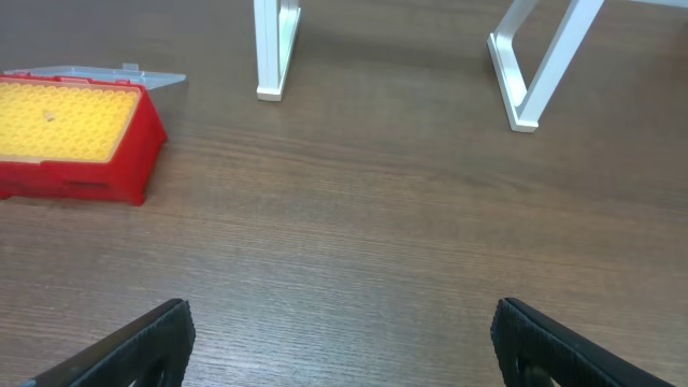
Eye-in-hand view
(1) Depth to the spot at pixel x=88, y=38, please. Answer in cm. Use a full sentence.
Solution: Measured from the camera, the spot at pixel x=88, y=38 is 41.1 centimetres away.
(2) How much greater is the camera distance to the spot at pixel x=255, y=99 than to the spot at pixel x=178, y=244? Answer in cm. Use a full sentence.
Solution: The camera's distance to the spot at pixel x=255, y=99 is greater than its distance to the spot at pixel x=178, y=244 by 9.6 centimetres.
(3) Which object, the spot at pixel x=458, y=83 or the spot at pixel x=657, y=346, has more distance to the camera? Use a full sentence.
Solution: Comparing the spot at pixel x=458, y=83 with the spot at pixel x=657, y=346, the object at greater depth is the spot at pixel x=458, y=83.
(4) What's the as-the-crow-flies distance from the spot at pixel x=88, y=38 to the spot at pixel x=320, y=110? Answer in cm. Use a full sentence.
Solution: The spot at pixel x=320, y=110 lies at a distance from the spot at pixel x=88, y=38 of about 29.1 centimetres.
